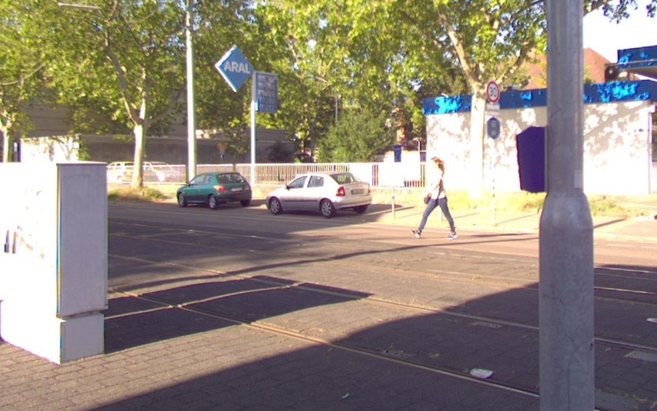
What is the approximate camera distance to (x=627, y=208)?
18413 millimetres

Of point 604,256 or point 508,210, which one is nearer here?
point 604,256

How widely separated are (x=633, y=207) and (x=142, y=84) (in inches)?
1084

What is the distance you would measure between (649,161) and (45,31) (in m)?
26.4

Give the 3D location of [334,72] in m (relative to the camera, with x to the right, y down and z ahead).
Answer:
(0.60, -11.42, 58.70)

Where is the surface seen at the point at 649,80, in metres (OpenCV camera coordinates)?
(10.88, -4.08, 21.54)

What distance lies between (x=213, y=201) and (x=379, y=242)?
575 inches

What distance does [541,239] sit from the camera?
14178 millimetres

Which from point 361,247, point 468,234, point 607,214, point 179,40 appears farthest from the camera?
point 179,40

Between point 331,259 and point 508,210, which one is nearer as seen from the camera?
point 331,259

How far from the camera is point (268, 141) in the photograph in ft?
191

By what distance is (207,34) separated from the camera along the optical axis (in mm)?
33413

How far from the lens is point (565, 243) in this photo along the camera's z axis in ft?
43.0

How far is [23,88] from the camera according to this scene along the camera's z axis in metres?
43.9

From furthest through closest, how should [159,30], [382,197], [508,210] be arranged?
[159,30] → [382,197] → [508,210]

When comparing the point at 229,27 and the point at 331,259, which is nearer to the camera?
the point at 331,259

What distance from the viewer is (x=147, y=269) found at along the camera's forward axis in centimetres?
947

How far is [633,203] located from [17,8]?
24786mm

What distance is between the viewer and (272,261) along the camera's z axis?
981cm

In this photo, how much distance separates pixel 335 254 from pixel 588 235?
749 centimetres

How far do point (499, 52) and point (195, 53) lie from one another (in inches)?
836

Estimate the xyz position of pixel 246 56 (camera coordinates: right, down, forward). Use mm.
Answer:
(-3981, -7107, 32889)

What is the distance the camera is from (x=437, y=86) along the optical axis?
59491 millimetres
